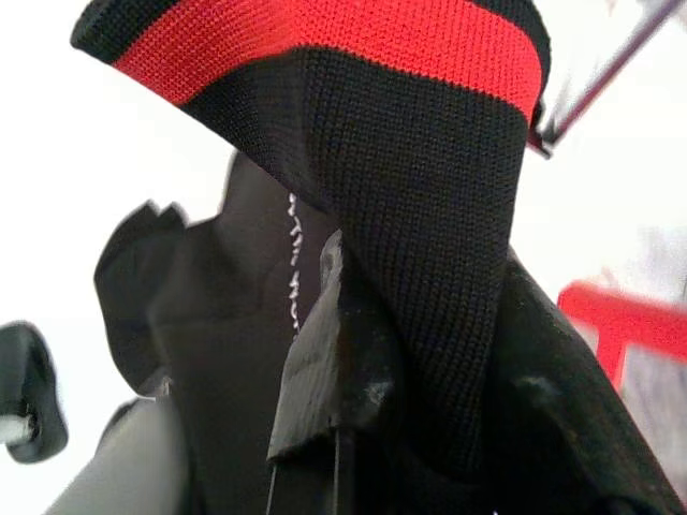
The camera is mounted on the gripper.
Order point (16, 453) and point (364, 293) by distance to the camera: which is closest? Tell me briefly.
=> I'd say point (364, 293).
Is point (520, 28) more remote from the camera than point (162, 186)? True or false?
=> false
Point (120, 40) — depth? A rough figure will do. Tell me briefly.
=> 7 centimeters.
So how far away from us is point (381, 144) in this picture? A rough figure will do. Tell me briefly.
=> It's 6 centimeters away.
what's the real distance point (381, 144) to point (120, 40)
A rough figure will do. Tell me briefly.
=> 5 centimeters
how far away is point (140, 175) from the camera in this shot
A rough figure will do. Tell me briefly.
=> 62 centimeters, roughly.
